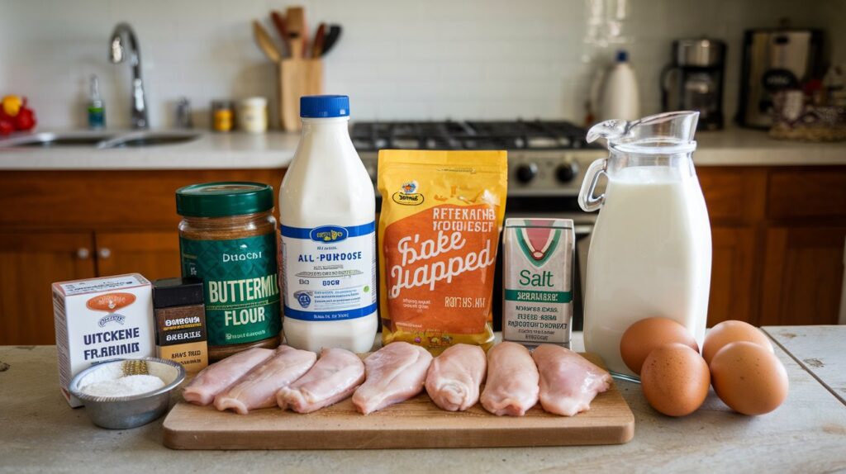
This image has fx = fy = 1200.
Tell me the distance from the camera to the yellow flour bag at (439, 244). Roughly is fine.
104 cm

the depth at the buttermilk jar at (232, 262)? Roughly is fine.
99 cm

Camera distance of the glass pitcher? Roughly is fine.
98 cm

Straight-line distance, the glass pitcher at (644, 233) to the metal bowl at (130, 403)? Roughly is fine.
43 cm

